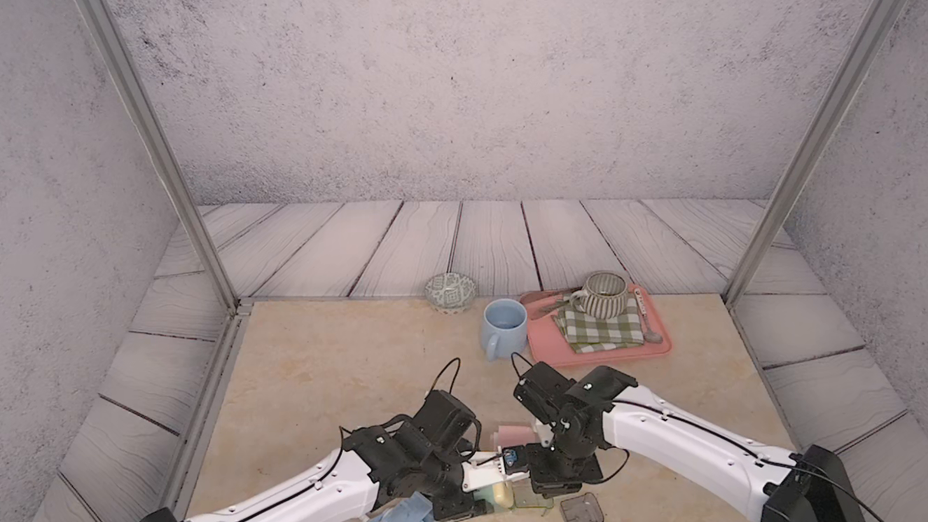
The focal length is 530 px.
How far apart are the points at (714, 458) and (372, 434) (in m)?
0.35
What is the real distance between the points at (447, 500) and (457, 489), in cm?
2.9
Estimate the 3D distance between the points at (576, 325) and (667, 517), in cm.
43.6
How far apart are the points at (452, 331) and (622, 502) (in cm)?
49.0
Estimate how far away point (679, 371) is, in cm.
111.2
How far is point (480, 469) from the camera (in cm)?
69.0
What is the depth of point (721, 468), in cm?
49.6
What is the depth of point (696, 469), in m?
0.52
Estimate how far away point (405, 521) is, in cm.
84.3
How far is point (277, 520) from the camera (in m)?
0.48
